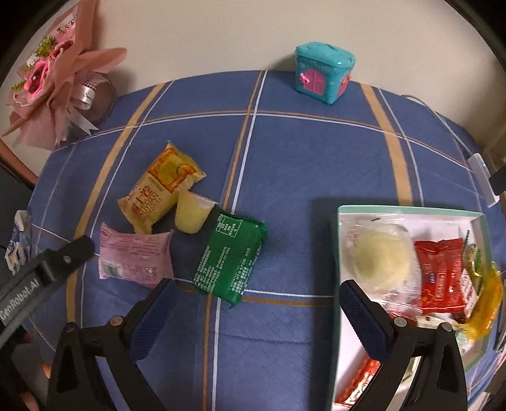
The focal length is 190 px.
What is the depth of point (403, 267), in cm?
12.3
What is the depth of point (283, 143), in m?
0.222
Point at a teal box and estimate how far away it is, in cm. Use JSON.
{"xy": [324, 67], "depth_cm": 19.2}
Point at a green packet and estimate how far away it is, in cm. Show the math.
Pixel: (236, 239)
Edge pixels: (213, 294), (242, 217)
Apparent size = √((242 − 213)² + (294 − 217)²) = 82 px
Physical size ≈ 6.9 cm
Distance = focal length × physical size ÷ apparent size = 190 × 6.9 ÷ 82 = 16.0 cm
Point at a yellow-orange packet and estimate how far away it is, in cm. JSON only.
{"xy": [174, 171], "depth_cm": 18.7}
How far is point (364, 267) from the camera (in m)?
0.136
